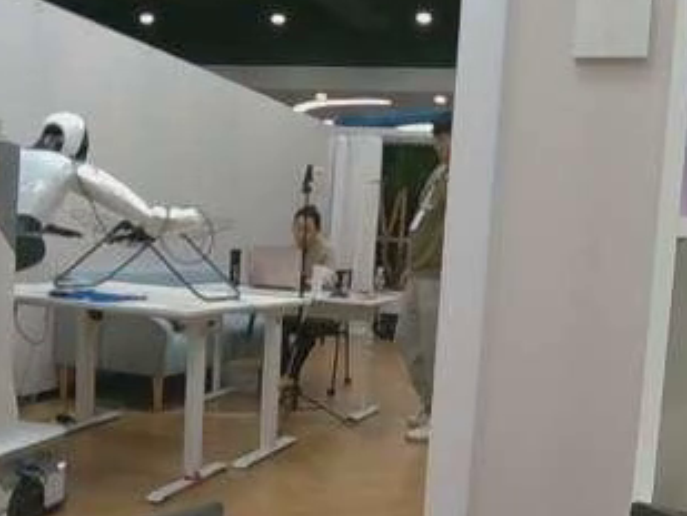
what is distance of the spot at [274, 392] to the camera
Answer in a sentence.
In this image, the depth of the spot at [274, 392] is roughly 13.3 ft.

what is distance between the spot at [283, 432] and the spot at [279, 301]
Answer in a sentence.
The actual distance between the spot at [283, 432] and the spot at [279, 301] is close to 2.6 ft.

Estimate how far from the lens the spot at [468, 221] is. Answer in a sentence.
Looking through the camera, the spot at [468, 221] is about 3.6 ft away.

How far would I have to move to get from the spot at [468, 221] to the spot at [274, 392] in a straight line? Answer in a sentence.
Between the spot at [468, 221] and the spot at [274, 392], the distance is 10.1 ft.

Tell me the distance from the viewpoint to the spot at [283, 432]. Answer in a sentence.
The range from the camera to the spot at [283, 432] is 14.7 ft.

